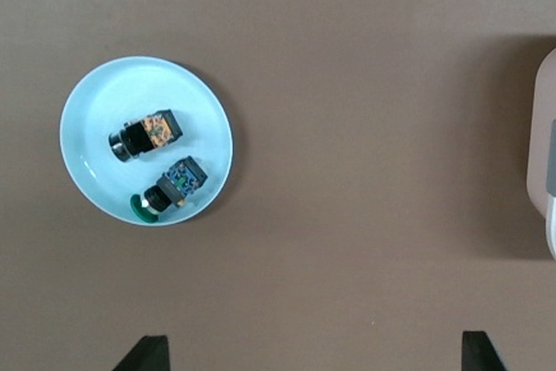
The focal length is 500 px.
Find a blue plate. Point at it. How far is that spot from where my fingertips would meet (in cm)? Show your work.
Where the fingertips would meet: at (319, 343), depth ≈ 16.4 cm
Blue plate: at (129, 87), depth ≈ 53.2 cm
Forward = object depth − fingertip depth = 53.2 − 16.4 = 36.8 cm
Right of the fingertips ≈ -22.8 cm
Down from the fingertips ≈ -13.6 cm
Straight-line distance = √(forward² + right² + down²) = √(36.8² + (-22.8)² + (-13.6)²) = 45.4 cm
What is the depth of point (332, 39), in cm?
52.4
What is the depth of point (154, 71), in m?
0.53
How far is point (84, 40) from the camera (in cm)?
52.4
